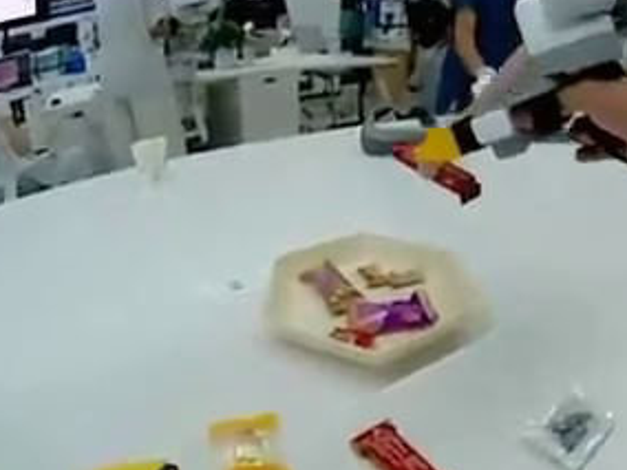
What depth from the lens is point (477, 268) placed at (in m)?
0.528

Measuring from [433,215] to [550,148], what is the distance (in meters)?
0.535

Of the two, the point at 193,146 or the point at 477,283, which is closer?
the point at 477,283

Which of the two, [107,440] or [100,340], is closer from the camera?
[107,440]

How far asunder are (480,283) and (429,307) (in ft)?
0.342

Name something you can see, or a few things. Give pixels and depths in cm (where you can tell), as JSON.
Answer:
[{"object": "yellow packet", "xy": [248, 455], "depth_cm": 29.0}, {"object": "clear packet", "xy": [570, 426]}, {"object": "red snack packet", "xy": [440, 171], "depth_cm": 37.6}, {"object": "pale wooden tray", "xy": [294, 334], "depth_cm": 41.1}]

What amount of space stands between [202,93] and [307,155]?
2190 millimetres

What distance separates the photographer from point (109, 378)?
39.2 centimetres

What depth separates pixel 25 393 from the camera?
370 mm

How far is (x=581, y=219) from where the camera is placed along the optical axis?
64.0 centimetres

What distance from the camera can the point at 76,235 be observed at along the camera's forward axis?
68.4 centimetres

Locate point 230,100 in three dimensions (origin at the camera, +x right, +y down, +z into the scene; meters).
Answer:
(-0.543, -0.839, 2.849)

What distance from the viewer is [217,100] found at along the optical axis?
2.958 meters

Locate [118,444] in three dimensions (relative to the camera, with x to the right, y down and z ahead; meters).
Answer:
(-0.162, 0.160, 0.322)

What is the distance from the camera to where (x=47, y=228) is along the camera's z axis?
2.368ft

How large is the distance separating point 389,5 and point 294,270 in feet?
18.467

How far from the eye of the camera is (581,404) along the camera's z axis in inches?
12.32

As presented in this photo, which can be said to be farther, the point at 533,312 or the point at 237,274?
the point at 237,274
